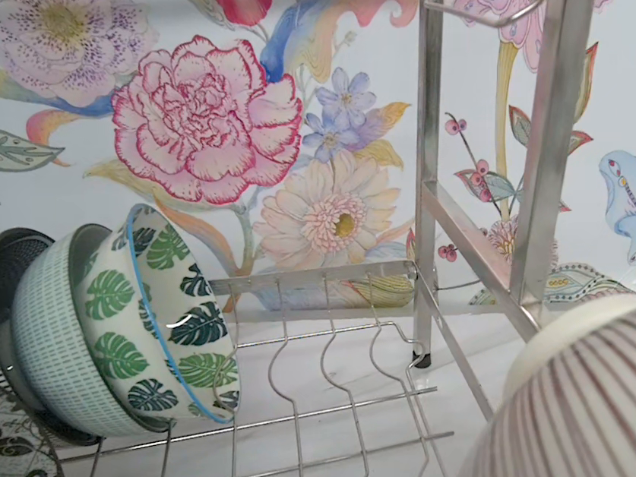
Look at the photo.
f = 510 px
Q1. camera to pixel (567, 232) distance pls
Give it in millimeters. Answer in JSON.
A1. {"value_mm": 496}

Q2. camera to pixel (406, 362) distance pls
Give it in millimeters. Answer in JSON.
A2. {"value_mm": 422}

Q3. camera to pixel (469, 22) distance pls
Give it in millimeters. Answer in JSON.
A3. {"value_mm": 437}

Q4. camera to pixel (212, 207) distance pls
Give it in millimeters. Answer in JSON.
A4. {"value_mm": 520}

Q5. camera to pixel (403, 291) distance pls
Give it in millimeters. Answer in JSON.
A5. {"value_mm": 530}

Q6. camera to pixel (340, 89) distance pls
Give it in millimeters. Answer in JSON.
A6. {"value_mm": 471}

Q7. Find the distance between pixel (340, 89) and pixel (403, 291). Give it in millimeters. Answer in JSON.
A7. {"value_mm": 194}

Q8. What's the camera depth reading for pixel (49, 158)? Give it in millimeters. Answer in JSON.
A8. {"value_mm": 518}

